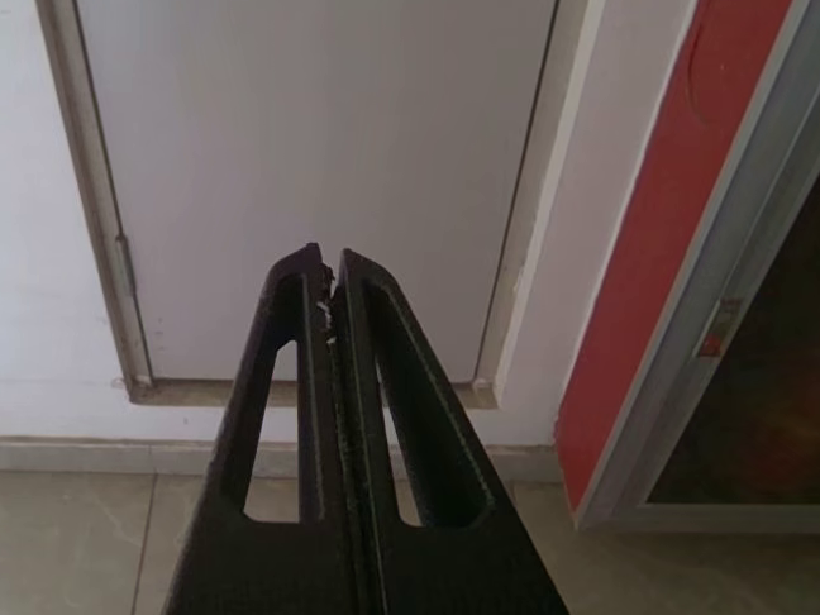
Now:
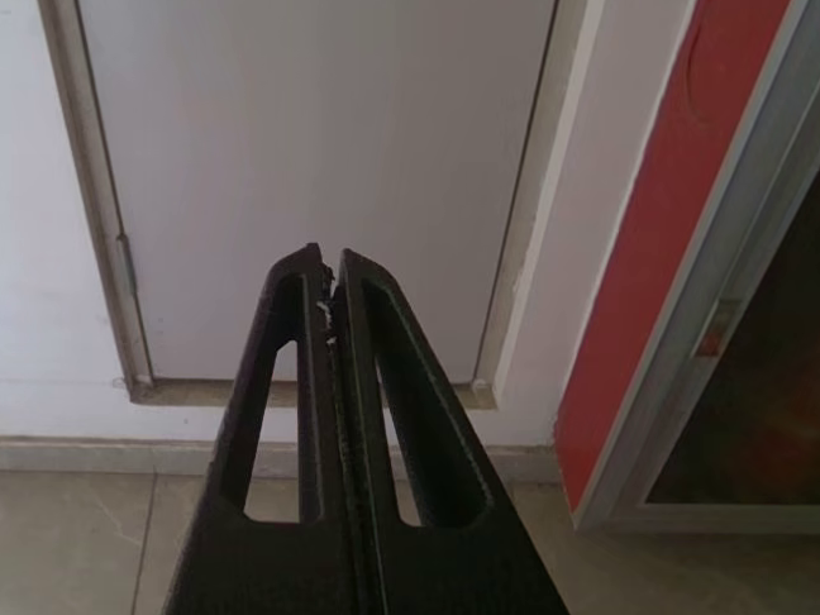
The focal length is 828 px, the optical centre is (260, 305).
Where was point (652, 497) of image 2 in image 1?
[653, 497]
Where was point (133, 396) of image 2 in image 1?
[132, 396]
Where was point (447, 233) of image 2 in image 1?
[447, 233]
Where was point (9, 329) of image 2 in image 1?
[8, 330]
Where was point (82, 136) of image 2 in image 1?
[81, 136]
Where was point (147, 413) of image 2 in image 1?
[146, 413]
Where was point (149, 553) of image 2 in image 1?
[149, 553]
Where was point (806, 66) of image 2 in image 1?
[809, 66]
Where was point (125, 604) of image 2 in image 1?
[125, 604]
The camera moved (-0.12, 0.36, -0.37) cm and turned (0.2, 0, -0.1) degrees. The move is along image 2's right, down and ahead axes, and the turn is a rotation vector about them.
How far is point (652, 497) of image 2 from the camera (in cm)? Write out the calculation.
Same point in image 1: (653, 497)
Lens distortion: small
Corrected for the turn = (653, 497) rotated by (-0.2, 0, 0.1) degrees = (653, 501)
Shift in y = 501 − 497 = 4 px, too small to triangulate
Depth by eye ≈ 109.2 cm
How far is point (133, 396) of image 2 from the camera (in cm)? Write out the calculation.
Same point in image 1: (132, 396)
Lens distortion: small
Corrected for the turn = (132, 396) rotated by (-0.2, 0, 0.1) degrees = (132, 399)
Shift in y = 399 − 396 = 3 px, too small to triangulate
Depth by eye ≈ 129.6 cm
